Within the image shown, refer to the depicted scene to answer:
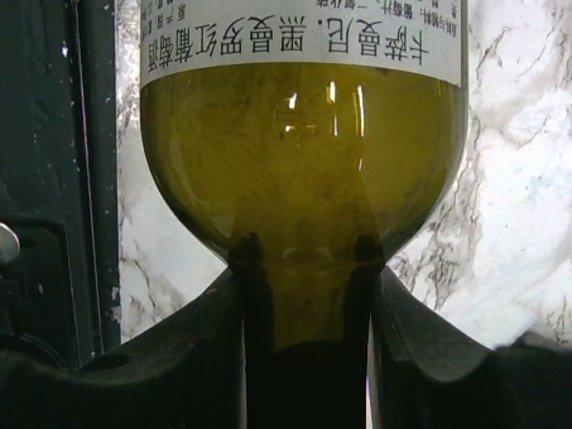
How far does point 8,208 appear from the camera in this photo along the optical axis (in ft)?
0.94

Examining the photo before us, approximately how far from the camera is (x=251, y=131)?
89mm

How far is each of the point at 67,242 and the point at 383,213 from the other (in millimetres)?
252

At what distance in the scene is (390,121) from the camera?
8.8 centimetres

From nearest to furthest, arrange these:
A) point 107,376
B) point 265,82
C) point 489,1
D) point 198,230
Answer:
point 107,376 → point 265,82 → point 198,230 → point 489,1

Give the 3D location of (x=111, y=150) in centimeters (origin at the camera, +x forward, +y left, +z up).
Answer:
(27.6, 9.3, 3.5)

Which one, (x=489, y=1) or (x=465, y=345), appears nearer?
(x=465, y=345)

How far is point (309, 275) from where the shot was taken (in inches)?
4.06

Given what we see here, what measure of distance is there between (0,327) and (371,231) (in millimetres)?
291

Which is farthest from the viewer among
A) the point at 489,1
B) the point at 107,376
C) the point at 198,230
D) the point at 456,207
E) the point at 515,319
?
the point at 515,319

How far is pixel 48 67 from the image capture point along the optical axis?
0.26 meters

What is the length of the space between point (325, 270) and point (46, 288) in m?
0.26

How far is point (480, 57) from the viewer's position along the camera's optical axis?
0.26 meters

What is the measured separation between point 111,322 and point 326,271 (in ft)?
0.86

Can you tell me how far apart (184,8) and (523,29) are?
22.4cm

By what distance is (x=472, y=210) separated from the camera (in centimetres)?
30.0

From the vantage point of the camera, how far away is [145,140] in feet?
0.36

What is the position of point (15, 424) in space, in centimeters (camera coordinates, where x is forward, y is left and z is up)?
(4.4, 2.3, -1.8)

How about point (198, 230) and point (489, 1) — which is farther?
point (489, 1)

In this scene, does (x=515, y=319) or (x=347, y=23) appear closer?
(x=347, y=23)

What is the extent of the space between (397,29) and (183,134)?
0.04 meters

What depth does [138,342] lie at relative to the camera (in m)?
0.09

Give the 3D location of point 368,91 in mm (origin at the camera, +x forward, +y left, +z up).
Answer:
(85, -14, 22)
